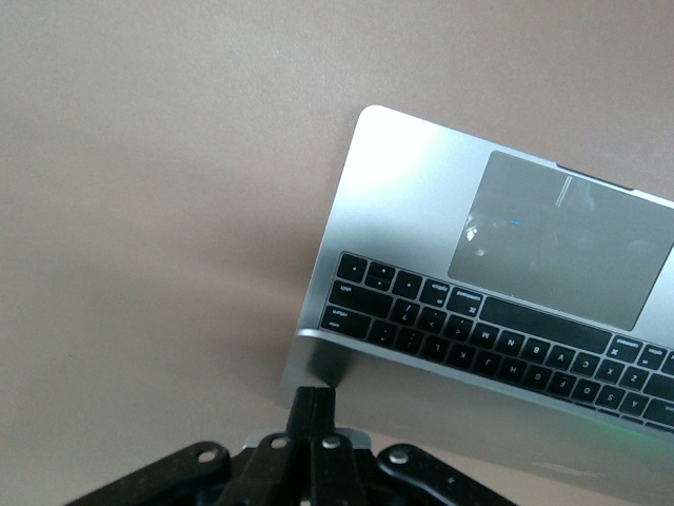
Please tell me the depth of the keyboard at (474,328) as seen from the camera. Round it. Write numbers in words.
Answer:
twenty-eight centimetres
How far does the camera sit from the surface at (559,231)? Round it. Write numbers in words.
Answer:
twenty-six centimetres
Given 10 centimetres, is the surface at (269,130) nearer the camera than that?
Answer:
no
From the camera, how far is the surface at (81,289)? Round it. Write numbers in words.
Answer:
twenty-eight centimetres
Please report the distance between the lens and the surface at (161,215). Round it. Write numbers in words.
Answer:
twenty-seven centimetres
